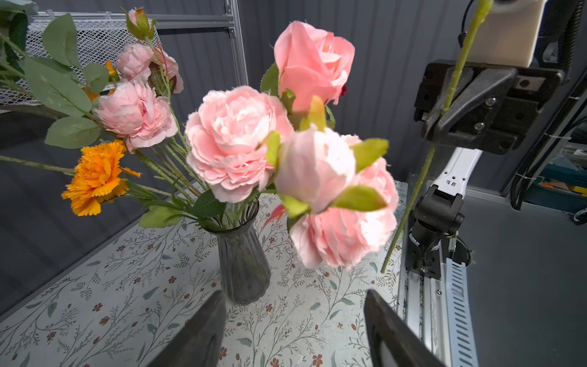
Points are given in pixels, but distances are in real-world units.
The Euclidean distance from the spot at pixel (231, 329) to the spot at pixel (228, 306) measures 43 millimeters.
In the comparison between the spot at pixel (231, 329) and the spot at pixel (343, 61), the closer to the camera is the spot at pixel (343, 61).
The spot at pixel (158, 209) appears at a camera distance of 287 millimeters.
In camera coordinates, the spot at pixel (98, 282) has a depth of 471 millimeters.
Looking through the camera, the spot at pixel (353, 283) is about 458 millimeters away.
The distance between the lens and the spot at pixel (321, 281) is 461 millimeters.
